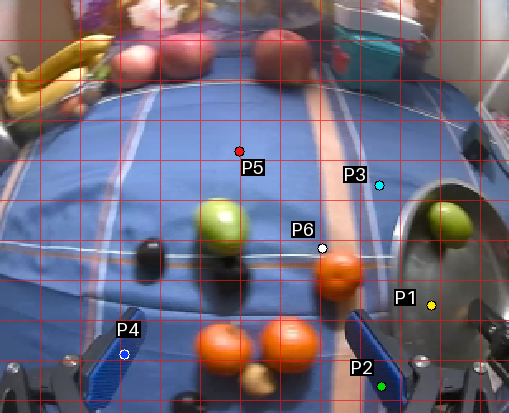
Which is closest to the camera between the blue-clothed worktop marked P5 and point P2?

Of point P2 and the blue-clothed worktop marked P5, the one nearer the lens is point P2.

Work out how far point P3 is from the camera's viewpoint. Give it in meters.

The camera is separated from point P3 by 0.212 m.

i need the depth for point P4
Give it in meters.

From the viewpoint of this photo, point P4 is 0.073 m away.

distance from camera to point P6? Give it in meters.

Looking through the camera, point P6 is about 0.182 m away.

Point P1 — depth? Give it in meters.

The z-distance from the camera to point P1 is 0.161 m.

